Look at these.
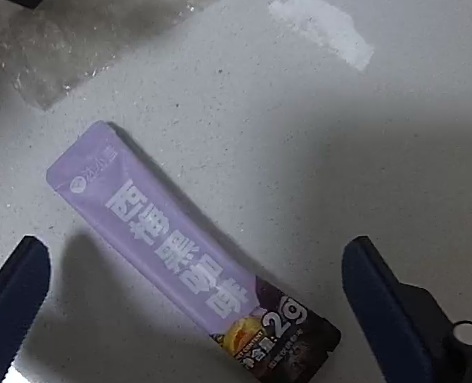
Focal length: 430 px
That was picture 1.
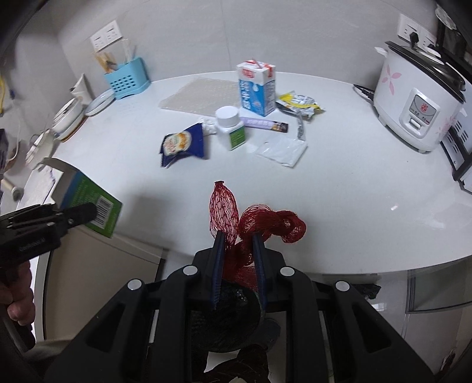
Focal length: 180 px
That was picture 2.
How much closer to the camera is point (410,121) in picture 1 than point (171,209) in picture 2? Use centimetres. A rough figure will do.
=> 12
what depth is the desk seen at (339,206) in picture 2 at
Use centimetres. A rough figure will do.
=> 24
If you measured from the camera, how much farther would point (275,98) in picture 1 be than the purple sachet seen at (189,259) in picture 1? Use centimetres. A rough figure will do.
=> 2
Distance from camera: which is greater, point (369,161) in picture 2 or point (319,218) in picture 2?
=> point (369,161) in picture 2
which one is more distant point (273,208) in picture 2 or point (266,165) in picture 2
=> point (266,165) in picture 2
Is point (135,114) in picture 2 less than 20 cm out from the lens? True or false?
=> false
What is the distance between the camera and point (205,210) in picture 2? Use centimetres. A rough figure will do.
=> 26
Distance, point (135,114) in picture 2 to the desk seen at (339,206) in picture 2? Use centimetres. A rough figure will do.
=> 56
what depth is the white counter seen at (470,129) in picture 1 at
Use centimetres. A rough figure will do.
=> 15
